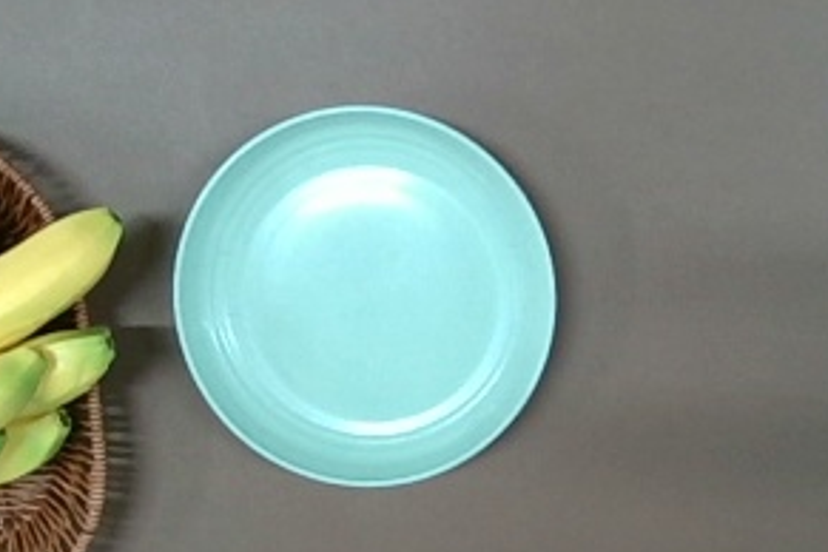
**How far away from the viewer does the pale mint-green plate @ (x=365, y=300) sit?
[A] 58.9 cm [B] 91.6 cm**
A

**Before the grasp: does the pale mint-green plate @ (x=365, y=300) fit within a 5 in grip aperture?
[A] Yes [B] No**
B

